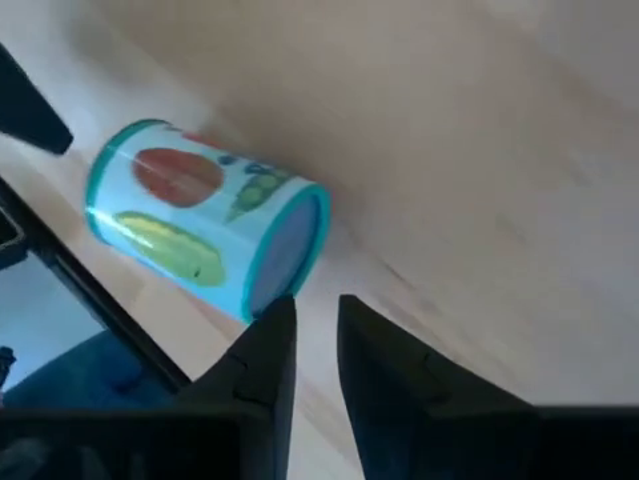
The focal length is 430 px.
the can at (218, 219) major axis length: 9.4 cm
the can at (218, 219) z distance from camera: 14.3 cm
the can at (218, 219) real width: 5.1 cm
